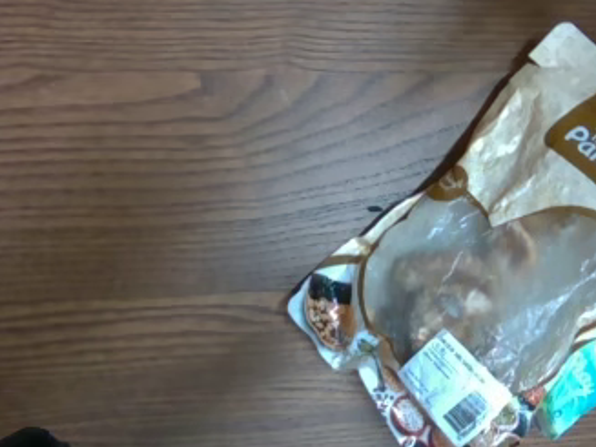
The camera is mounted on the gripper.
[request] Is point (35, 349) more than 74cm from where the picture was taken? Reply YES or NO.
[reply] NO
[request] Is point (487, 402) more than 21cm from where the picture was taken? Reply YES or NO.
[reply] YES
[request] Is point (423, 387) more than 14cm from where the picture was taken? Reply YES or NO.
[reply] YES
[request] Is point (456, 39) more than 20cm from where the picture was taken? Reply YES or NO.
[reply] YES
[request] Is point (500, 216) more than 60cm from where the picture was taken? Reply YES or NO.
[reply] NO
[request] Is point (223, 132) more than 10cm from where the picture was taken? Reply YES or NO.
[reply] YES
